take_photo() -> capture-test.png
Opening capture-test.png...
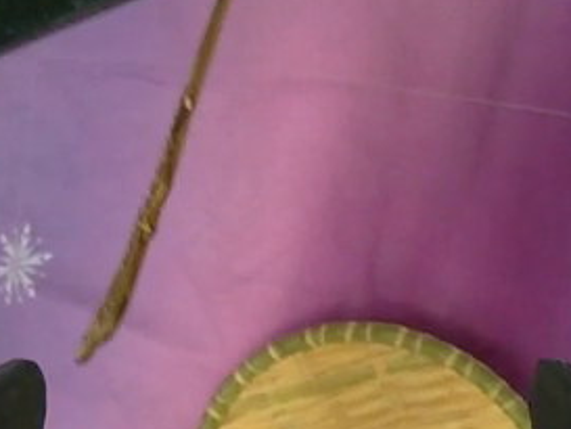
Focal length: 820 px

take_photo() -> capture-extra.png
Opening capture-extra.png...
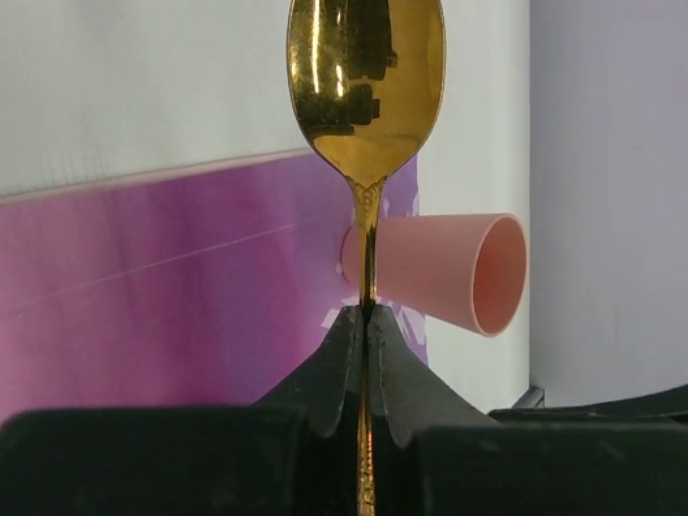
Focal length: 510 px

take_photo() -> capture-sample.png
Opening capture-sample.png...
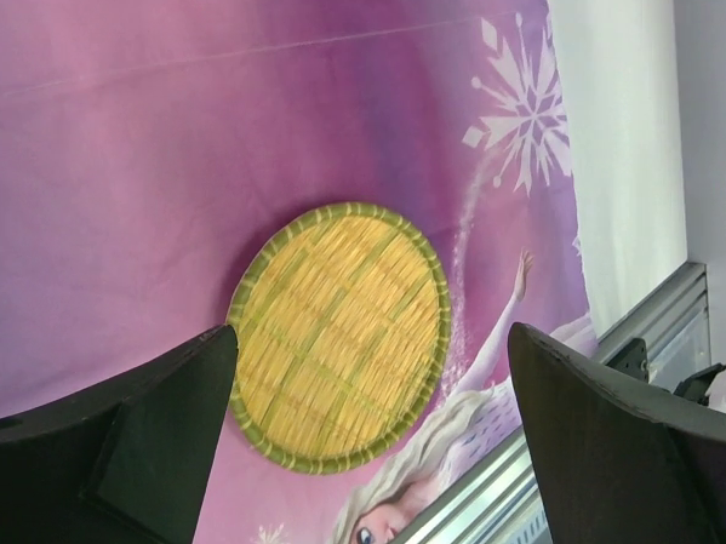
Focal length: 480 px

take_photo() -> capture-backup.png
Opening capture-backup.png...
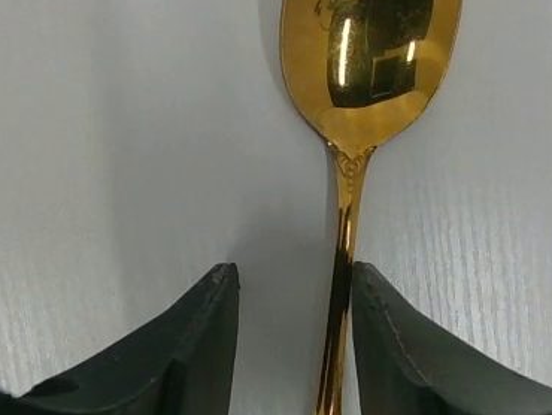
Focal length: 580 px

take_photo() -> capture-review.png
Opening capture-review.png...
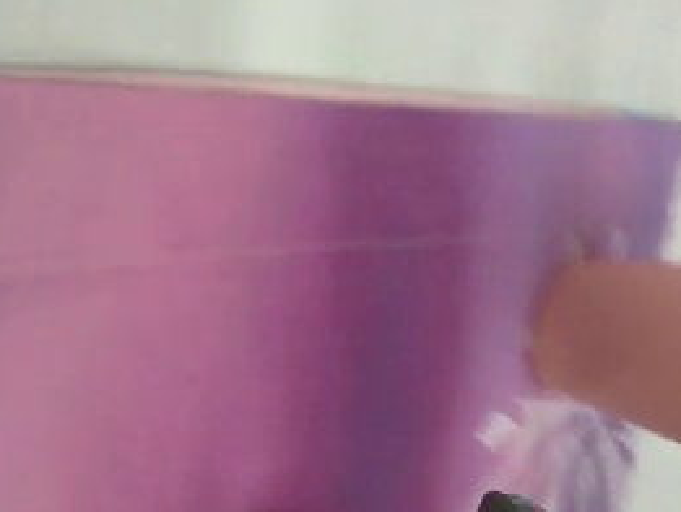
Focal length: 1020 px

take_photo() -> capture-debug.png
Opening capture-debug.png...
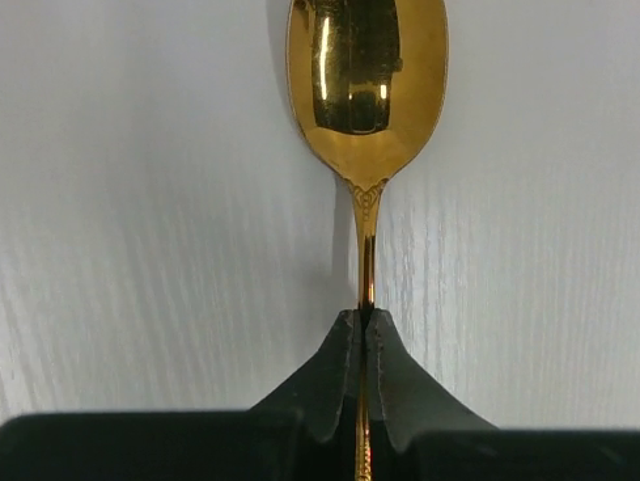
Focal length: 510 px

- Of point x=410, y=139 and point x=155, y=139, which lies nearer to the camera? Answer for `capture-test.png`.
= point x=410, y=139
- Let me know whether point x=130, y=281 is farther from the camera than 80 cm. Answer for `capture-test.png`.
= Nope.
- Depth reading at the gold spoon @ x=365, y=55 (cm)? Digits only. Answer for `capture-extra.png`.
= 12.6
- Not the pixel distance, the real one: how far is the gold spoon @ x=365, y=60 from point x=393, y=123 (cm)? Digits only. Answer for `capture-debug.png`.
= 1.7
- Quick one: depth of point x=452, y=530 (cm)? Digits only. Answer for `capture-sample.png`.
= 42.3
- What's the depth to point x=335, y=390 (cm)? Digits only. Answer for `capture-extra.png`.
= 8.5
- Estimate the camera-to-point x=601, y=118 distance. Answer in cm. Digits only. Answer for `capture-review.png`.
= 46.8
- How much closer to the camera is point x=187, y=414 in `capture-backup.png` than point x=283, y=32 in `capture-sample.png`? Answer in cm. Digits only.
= 19.3
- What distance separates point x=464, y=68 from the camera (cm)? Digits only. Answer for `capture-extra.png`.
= 52.0
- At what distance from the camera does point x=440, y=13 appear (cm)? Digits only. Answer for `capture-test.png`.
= 33.9
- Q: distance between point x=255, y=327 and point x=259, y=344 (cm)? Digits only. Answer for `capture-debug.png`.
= 0.5
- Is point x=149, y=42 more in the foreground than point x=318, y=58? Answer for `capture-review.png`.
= Yep.
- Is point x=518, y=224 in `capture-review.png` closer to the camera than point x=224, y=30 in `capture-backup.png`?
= Nope.
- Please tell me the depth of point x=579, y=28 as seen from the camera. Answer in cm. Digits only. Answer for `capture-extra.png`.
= 61.7
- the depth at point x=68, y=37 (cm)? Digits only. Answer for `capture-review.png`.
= 25.9
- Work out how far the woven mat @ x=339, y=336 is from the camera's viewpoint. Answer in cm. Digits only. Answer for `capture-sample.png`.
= 31.9
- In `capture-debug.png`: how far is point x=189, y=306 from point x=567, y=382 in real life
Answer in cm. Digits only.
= 13.3
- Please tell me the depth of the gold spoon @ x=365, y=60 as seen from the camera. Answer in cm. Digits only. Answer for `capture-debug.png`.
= 12.8
